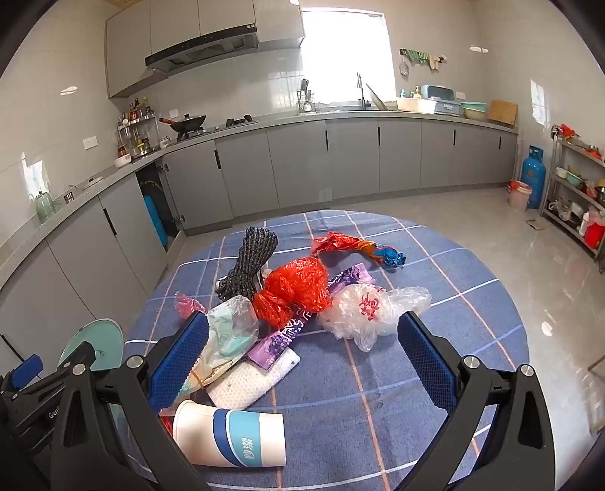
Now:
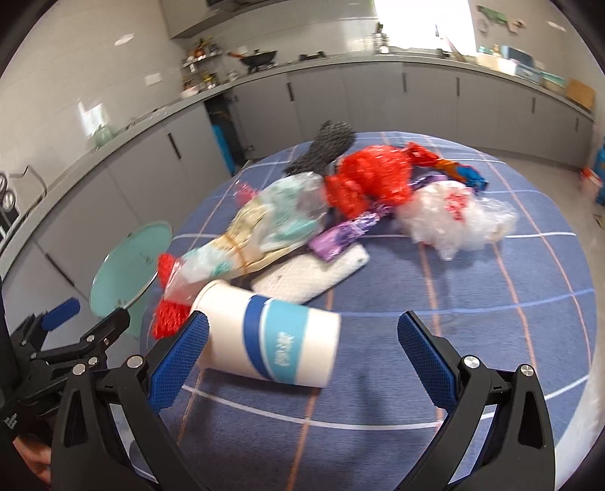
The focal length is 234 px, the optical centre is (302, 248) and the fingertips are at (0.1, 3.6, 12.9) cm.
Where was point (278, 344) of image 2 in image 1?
[243, 446]
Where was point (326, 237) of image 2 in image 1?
[262, 348]
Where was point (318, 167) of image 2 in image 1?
[246, 283]
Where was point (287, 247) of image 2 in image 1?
[231, 361]
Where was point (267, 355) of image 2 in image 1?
[236, 452]
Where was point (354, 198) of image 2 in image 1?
[280, 311]
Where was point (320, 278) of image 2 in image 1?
[263, 382]
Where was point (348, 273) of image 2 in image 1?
[285, 373]
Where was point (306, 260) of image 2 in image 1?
[248, 368]
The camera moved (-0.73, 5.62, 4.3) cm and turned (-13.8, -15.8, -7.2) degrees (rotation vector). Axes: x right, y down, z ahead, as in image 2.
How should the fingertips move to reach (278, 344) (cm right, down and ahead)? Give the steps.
Same point in image 1: (243, 446)
Lens distortion: too large to triangulate
Estimated depth ≈ 12.2 cm
Right of the camera ≈ -1.3 cm
Down from the camera ≈ 5.3 cm
From the fingertips = (right, down, depth) - fingertips = (-1.3, 5.3, 12.2) - (0.1, 3.6, 12.9) = (-1.4, 1.7, -0.7) cm
Would closing now pinch that exact spot? maybe
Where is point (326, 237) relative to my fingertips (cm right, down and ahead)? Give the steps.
Same point in image 1: (262, 348)
Lens distortion: too large to triangulate
Estimated depth ≈ 21.2 cm
Right of the camera = (x - centre x) · depth / focal length = (326 - 302) · 21.2 / 234 = 2.2 cm
Down from the camera = (y - centre y) · depth / focal length = (237 - 248) · 21.2 / 234 = -1.0 cm
From the fingertips = (right, down, depth) - fingertips = (2.2, -1.0, 21.2) - (0.1, 3.6, 12.9) = (2.1, -4.6, 8.3) cm
Would closing now pinch that exact spot? no
